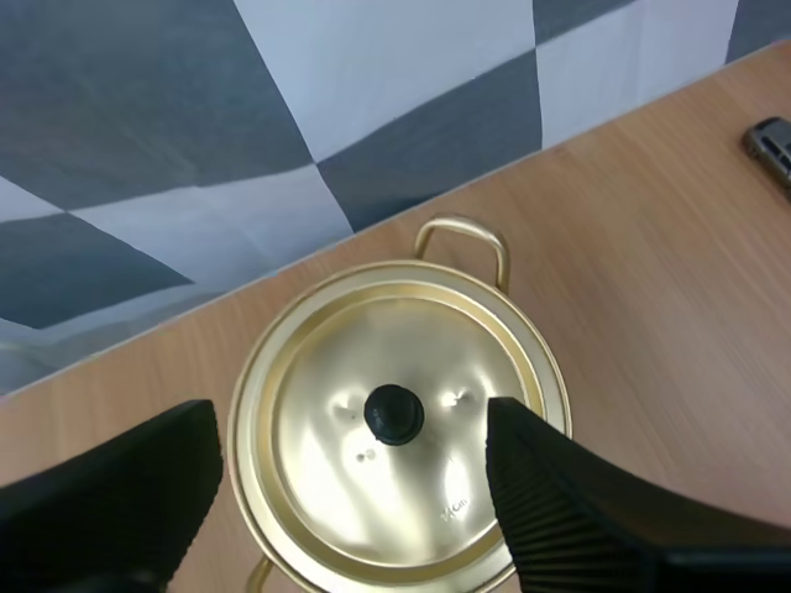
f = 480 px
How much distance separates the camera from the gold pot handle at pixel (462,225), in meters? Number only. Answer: 0.246
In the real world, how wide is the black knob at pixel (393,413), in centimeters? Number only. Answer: 2.9
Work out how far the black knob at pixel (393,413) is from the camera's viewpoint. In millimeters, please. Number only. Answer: 215
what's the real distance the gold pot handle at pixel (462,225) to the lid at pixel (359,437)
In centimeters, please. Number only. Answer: 11.9
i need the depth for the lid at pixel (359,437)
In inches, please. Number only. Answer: 9.4
